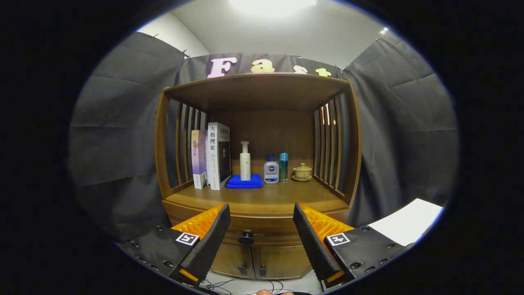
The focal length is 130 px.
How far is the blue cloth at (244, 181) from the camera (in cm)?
50.4
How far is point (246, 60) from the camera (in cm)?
107.8
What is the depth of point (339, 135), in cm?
36.9
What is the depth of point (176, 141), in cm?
39.3
